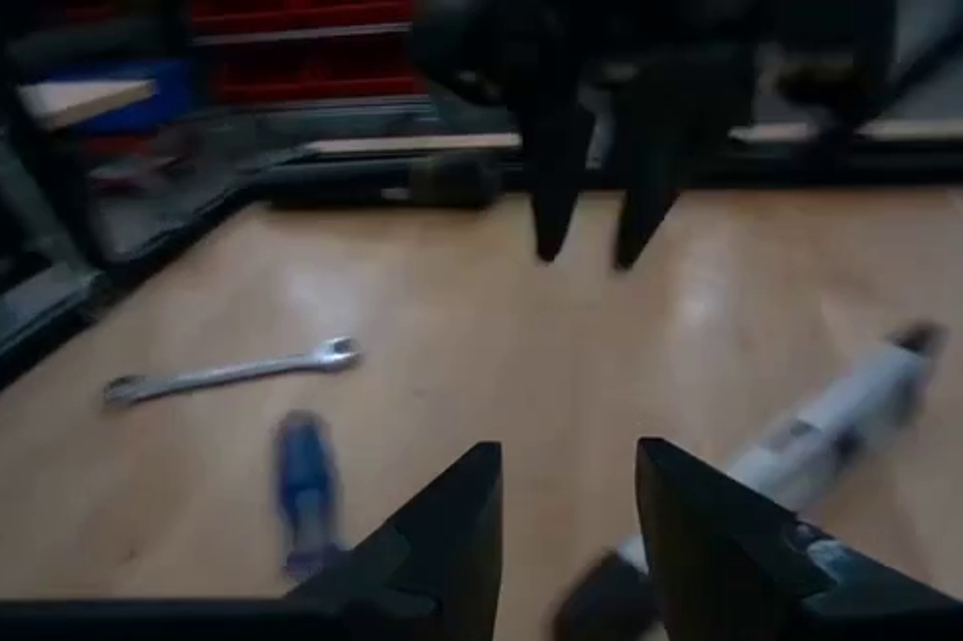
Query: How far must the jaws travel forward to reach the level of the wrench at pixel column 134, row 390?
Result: Close to 23.3 cm.
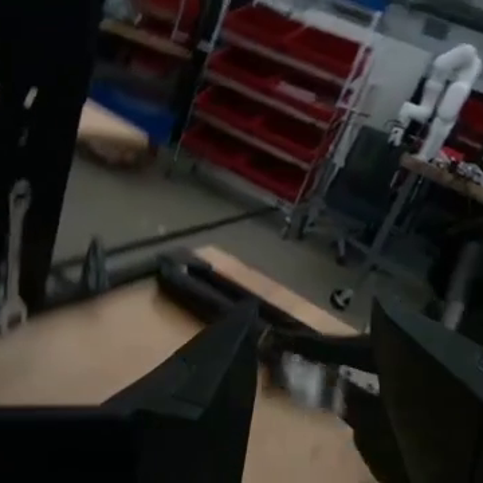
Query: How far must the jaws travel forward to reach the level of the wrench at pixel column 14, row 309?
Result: Close to 26.6 cm.
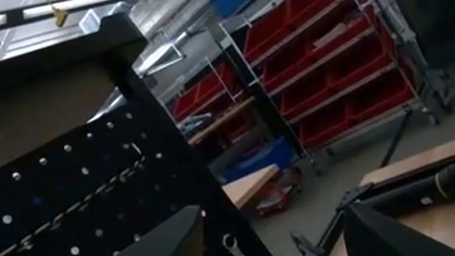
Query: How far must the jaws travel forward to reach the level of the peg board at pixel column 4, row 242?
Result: Close to 23.0 cm.
